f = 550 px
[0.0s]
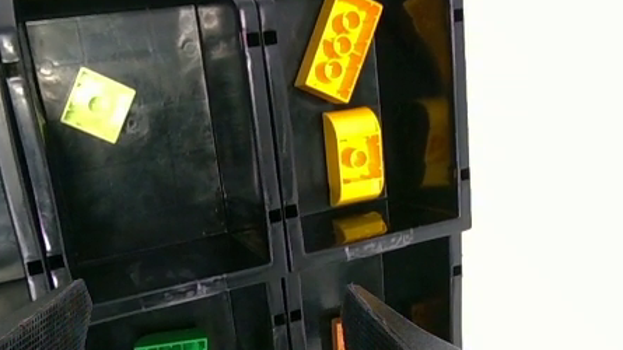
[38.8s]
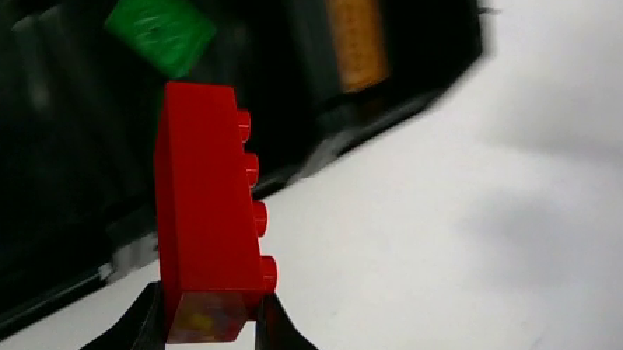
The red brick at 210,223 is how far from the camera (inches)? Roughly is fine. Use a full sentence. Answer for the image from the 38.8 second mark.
The red brick at 210,223 sits 5 in from the camera.
